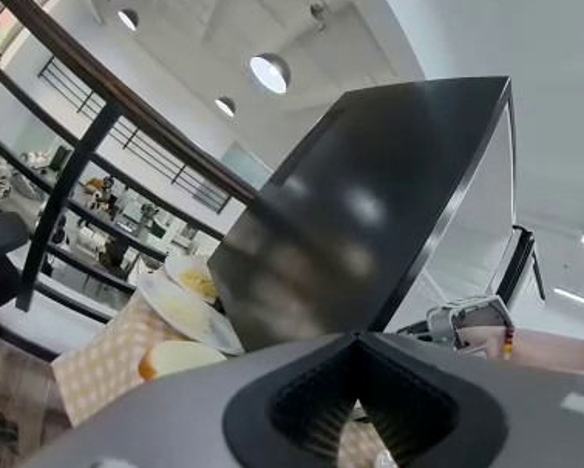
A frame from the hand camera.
### hey which is further back, the spot at x=186, y=352 or the spot at x=169, y=127
The spot at x=169, y=127.

### What's the z-distance of the spot at x=312, y=164 from the camera?
35.9 centimetres.

### Report the depth value at the spot at x=297, y=413.
7.0 centimetres.

### Check which of the spot at x=365, y=40 and the spot at x=224, y=258 is farther from the camera.
The spot at x=365, y=40.

